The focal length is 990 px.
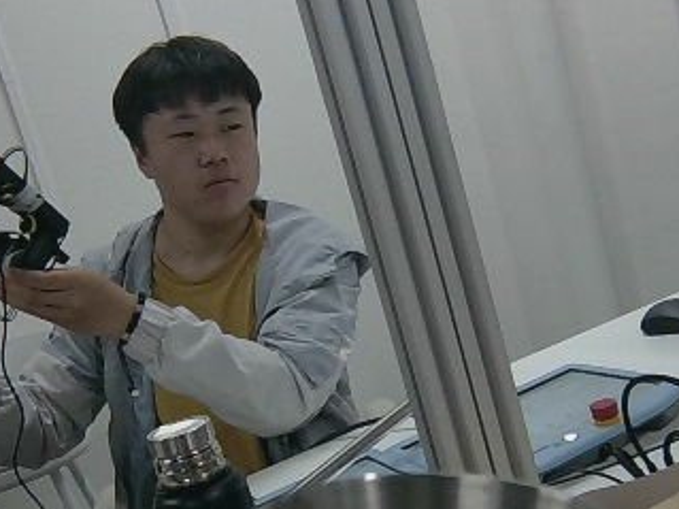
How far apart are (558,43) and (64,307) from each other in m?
1.838

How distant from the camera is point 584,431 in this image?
3.359 feet

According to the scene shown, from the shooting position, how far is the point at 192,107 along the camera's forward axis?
4.443 feet

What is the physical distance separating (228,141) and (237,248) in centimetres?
17.4

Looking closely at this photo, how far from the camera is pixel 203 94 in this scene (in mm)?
1355

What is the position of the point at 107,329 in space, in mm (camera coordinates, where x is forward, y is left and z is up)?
(1217, 285, -92)

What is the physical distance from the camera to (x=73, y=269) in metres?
1.199

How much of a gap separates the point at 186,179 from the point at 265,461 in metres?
0.405

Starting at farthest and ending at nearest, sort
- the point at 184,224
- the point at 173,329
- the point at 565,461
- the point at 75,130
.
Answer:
the point at 75,130 > the point at 184,224 > the point at 173,329 > the point at 565,461

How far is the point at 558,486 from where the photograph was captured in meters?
0.956

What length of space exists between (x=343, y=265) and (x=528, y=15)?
1420mm

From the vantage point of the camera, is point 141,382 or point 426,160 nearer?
point 426,160

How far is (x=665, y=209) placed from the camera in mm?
2532

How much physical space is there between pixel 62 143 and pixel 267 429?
135.7cm

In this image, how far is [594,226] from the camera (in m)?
2.727

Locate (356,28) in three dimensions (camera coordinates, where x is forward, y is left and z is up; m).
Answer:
(0.572, -0.010, 0.125)

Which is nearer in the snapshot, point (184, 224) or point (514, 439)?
point (514, 439)

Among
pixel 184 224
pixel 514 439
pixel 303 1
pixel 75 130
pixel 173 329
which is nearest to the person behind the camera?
pixel 303 1

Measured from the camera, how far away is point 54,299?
1.179 meters

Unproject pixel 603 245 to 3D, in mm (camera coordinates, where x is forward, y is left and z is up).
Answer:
(2737, -726, 22)

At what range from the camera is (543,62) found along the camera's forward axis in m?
2.653

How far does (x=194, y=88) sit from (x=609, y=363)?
66.9 centimetres

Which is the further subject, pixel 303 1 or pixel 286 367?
pixel 286 367
